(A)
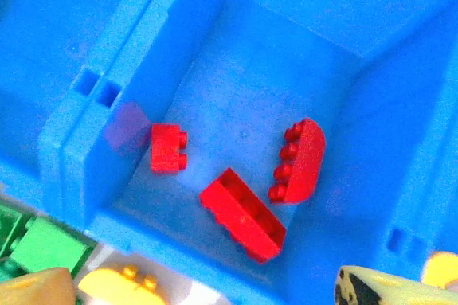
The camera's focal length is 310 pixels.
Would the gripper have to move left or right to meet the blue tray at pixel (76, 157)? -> It's left for the blue tray at pixel (76, 157).
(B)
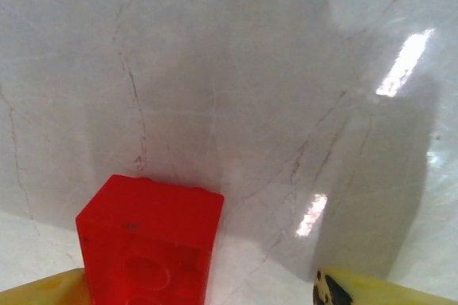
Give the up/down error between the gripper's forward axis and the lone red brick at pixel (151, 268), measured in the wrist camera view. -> Nudge it 1.7 cm up.
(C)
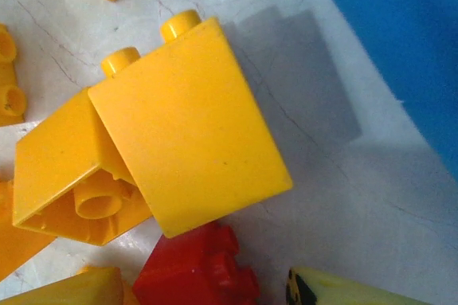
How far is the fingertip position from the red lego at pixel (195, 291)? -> It's 1.8 cm.
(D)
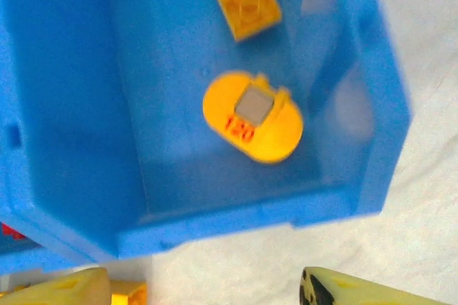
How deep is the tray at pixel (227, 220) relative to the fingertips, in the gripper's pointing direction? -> Around 6.6 cm to go.
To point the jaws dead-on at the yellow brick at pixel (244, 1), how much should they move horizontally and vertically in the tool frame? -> Move 2.8 cm to the right and 7.9 cm up.
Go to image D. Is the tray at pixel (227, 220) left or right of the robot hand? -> Right.
